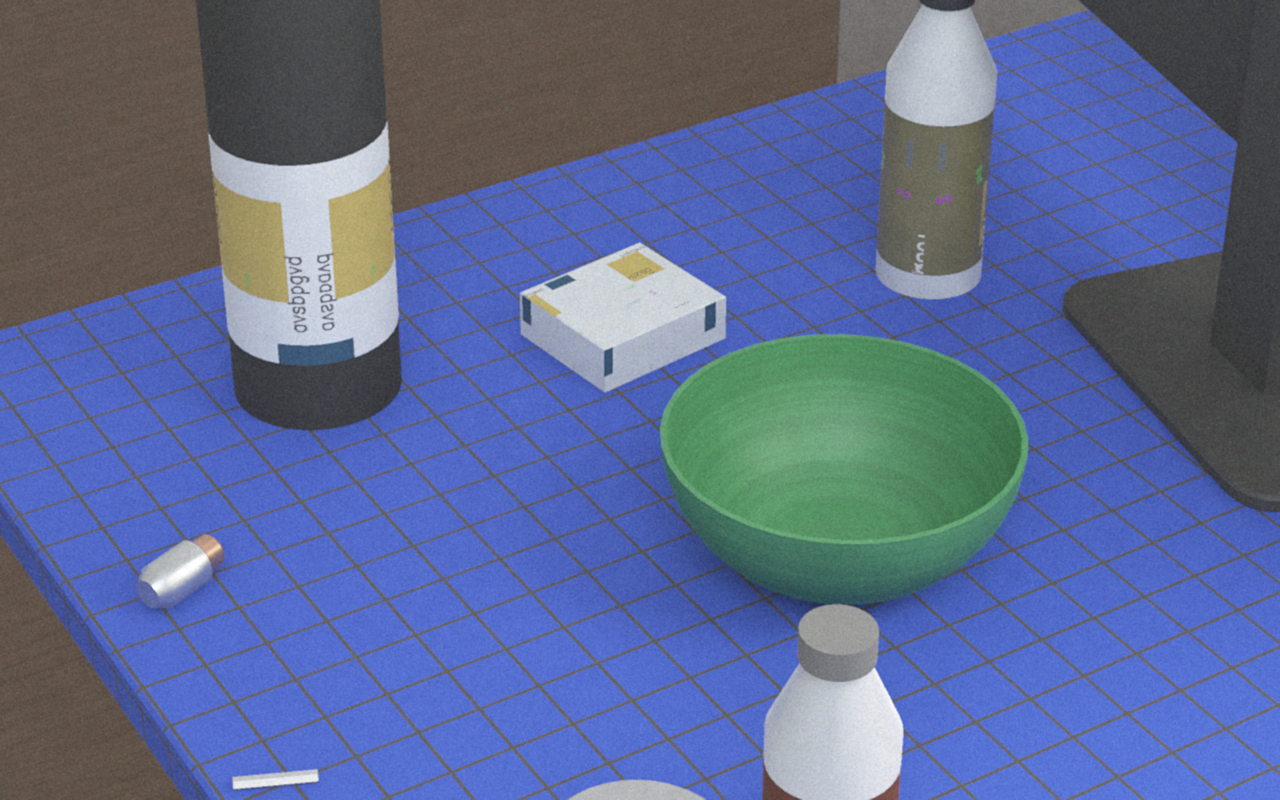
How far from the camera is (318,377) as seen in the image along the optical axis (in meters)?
1.407

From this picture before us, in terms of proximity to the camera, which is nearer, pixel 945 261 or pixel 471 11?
pixel 945 261

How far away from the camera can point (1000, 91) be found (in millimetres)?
1732

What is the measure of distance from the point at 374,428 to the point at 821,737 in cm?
45.0

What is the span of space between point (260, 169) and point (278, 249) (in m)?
0.045

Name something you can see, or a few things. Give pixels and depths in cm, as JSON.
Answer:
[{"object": "plug", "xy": [179, 572], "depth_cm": 129.4}]

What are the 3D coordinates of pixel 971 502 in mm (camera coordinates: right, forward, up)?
(159, 1334, -49)

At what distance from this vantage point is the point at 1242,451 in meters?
1.391

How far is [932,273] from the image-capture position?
4.987 feet

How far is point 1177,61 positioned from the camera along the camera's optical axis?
1.504 metres

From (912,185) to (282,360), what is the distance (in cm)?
35.3

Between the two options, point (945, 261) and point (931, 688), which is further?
point (945, 261)

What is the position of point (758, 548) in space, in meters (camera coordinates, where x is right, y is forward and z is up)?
(0.053, 1.247, -0.067)

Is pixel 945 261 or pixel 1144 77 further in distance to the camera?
pixel 1144 77

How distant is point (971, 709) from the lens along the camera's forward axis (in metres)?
1.243

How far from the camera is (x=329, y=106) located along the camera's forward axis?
1.326 m

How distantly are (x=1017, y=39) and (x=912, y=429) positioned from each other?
0.499 metres

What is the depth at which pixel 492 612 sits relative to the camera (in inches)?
51.20
